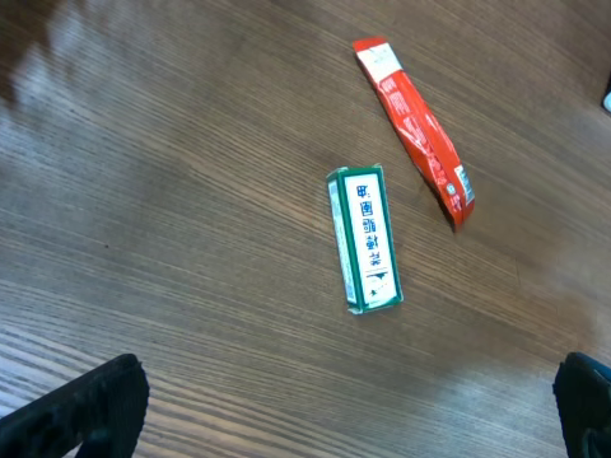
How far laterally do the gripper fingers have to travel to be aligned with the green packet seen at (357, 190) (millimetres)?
To line the gripper up with the green packet seen at (357, 190), it needs to move 2 mm right.
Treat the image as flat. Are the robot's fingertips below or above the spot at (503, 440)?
In the image, the robot's fingertips are above the spot at (503, 440).
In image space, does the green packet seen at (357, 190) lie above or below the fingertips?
The green packet seen at (357, 190) appears above the fingertips in the camera image.
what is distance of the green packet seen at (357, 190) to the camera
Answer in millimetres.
From the viewpoint of this photo, the green packet seen at (357, 190) is 271 mm away.
